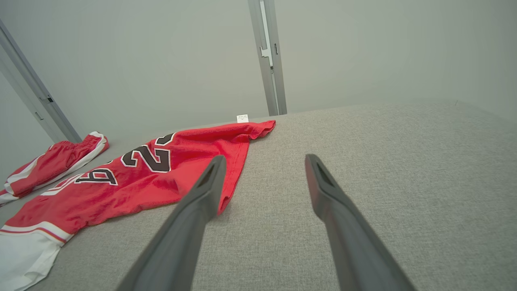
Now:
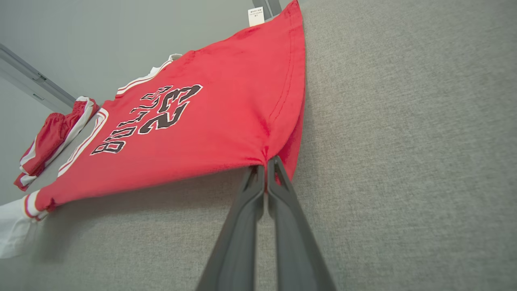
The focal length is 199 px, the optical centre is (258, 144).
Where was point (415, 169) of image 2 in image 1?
[396, 257]
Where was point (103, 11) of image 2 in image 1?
[139, 67]
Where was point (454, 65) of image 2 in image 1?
[417, 189]
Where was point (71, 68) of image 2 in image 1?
[83, 100]
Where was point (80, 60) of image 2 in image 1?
[97, 96]
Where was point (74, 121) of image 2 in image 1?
[84, 154]
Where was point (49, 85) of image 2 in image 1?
[52, 108]
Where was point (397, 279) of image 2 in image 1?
out of view
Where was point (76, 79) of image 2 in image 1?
[83, 110]
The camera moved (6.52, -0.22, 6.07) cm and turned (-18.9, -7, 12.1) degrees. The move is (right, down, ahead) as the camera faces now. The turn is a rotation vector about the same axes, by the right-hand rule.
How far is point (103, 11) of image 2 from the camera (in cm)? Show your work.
Match in image 1: (139, 67)
Lens distortion: too large to triangulate
Depth ~ 64.6 cm
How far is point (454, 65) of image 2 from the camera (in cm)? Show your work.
Match in image 1: (417, 189)
Lens distortion: too large to triangulate
Depth ~ 14.5 cm
